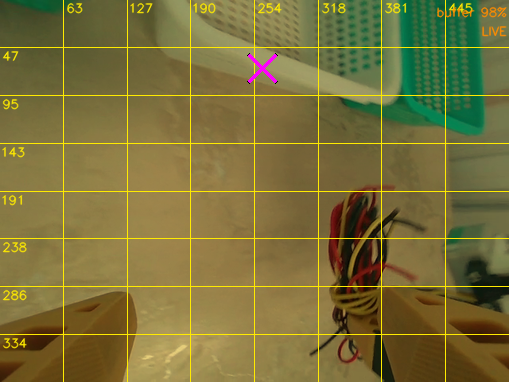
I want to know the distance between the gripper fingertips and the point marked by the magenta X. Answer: 16.7 cm
